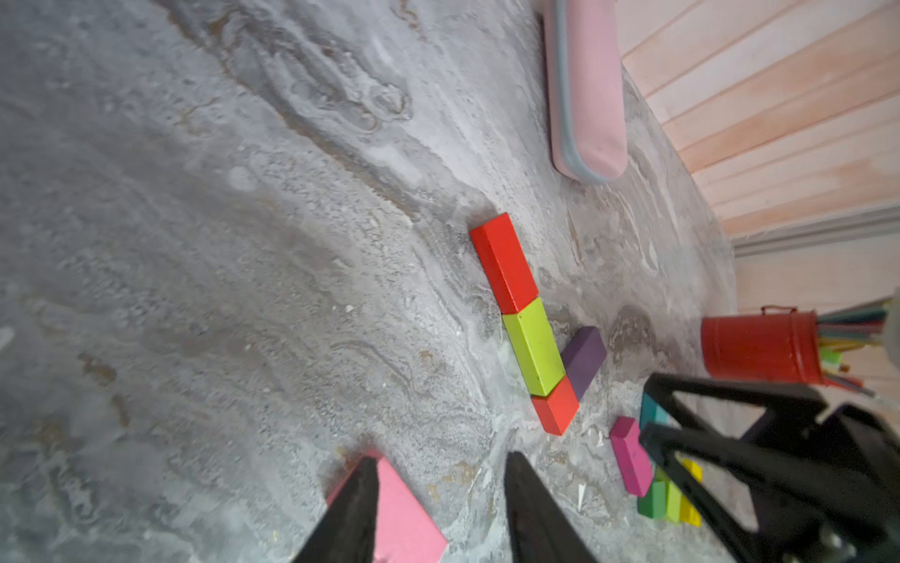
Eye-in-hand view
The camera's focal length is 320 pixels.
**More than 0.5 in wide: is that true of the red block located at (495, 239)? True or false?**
True

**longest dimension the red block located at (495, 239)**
Lengthwise, the red block located at (495, 239) comes in at around 2.3 in.

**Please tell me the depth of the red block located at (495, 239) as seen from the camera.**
The red block located at (495, 239) is at a depth of 8.1 in.

